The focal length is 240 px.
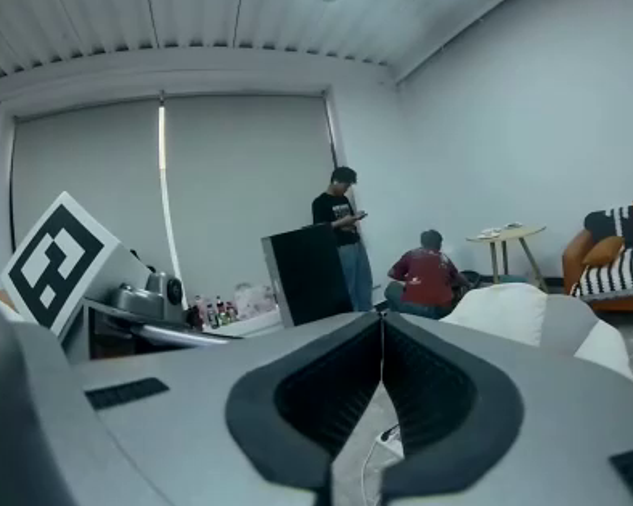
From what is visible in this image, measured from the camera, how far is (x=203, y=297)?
2.284 metres

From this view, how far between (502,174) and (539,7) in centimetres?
163.3

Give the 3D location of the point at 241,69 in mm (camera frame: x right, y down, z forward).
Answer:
(-839, -1710, 1997)

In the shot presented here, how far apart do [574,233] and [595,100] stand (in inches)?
44.06

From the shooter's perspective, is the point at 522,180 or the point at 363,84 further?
the point at 363,84

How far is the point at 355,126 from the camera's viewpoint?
8.102 feet

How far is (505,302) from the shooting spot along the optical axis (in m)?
0.961

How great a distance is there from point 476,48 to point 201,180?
9.951 ft

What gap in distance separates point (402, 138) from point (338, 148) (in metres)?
0.878

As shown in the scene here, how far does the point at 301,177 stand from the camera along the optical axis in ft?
8.335

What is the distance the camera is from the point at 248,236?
242.9 cm

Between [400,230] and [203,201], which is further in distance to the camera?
[400,230]

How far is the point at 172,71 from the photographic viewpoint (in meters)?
1.814

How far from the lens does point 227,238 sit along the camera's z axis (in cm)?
237.3

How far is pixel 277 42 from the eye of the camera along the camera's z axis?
193.5cm

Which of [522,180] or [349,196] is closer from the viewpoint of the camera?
[522,180]

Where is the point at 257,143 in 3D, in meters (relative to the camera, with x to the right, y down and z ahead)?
(-0.641, -1.079, 2.371)

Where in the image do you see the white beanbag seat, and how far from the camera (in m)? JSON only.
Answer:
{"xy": [534, 314], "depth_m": 0.856}
